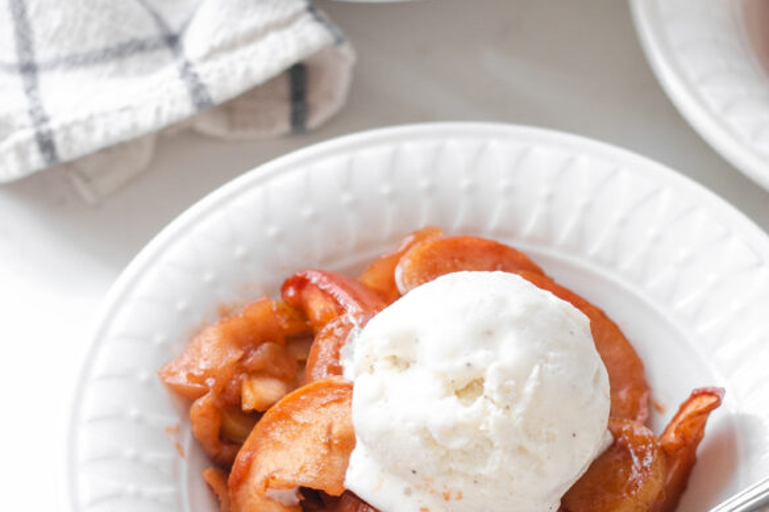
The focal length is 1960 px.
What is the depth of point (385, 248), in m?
0.492
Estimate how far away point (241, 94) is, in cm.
55.0
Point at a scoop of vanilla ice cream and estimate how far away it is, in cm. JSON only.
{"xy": [473, 404], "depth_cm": 42.6}
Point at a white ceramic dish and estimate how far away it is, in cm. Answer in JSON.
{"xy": [682, 346], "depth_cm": 47.5}
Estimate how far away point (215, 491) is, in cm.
45.4
